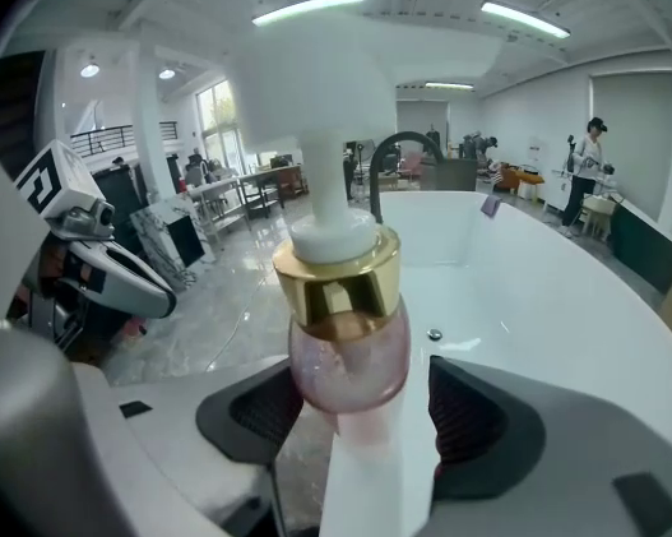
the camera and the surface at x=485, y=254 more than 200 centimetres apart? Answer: No
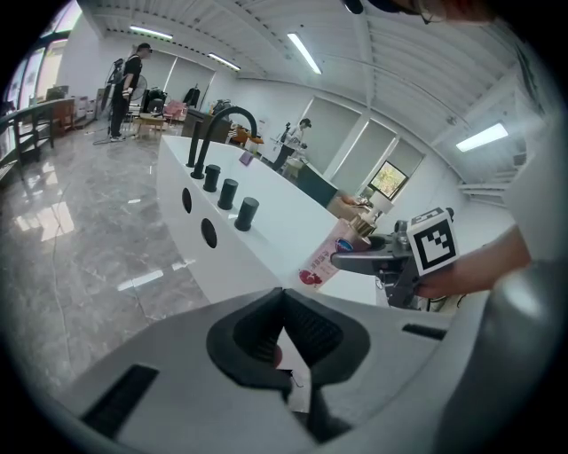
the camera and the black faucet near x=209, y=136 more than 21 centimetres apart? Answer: Yes
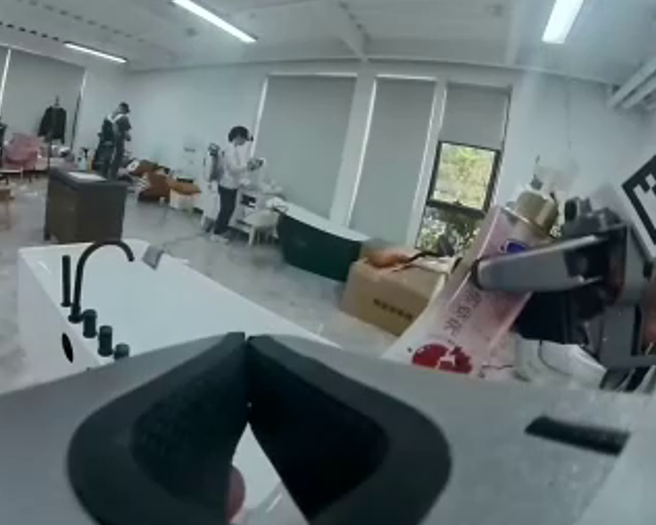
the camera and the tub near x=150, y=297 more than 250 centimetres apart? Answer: No
